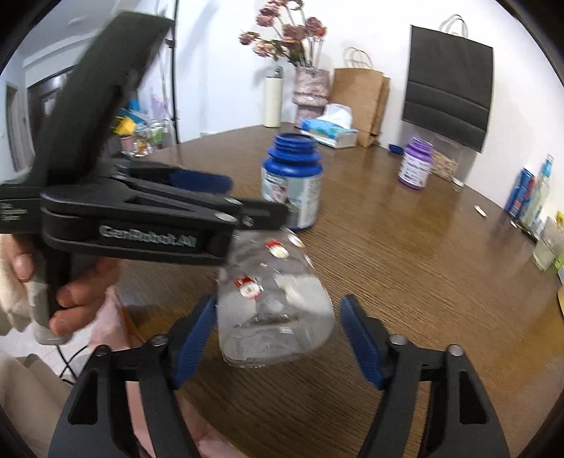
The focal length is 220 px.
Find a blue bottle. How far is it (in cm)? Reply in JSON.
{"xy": [292, 171], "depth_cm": 19.4}
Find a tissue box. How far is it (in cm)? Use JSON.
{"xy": [330, 134], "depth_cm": 51.1}
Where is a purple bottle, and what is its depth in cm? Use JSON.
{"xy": [418, 161], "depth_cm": 33.9}
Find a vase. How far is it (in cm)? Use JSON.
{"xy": [312, 85], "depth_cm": 59.0}
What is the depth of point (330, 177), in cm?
37.1
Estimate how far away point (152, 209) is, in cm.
6.3
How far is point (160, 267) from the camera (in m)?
0.189
